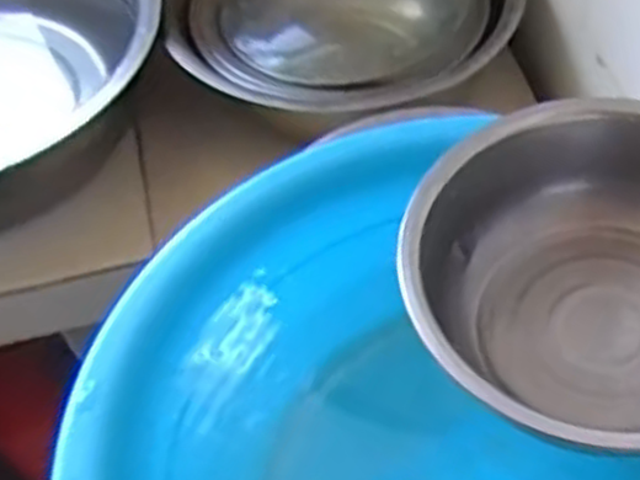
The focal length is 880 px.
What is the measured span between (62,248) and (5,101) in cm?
23.0

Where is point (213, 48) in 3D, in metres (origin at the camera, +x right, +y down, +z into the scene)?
(-0.090, -0.176, 0.884)

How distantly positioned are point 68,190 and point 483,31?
41.3 centimetres

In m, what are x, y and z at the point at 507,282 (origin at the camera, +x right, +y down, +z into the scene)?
(0.112, 0.025, 0.514)

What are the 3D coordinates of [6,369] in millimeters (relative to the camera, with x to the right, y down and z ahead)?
(-363, 162, 1167)

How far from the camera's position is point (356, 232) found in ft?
1.87

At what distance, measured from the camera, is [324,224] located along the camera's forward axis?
559 millimetres

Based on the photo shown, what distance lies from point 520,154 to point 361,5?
0.49 meters

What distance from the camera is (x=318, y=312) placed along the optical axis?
1.809ft

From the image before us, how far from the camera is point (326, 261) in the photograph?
21.93 inches

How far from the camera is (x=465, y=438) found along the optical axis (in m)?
0.55

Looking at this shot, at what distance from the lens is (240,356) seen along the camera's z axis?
20.45 inches

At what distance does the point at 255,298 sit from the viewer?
53.2 centimetres

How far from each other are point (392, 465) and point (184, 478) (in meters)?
0.13

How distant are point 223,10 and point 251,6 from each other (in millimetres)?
30

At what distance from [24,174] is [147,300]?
403 millimetres

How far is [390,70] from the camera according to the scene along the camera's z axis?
0.82m

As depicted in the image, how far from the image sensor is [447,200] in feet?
1.58
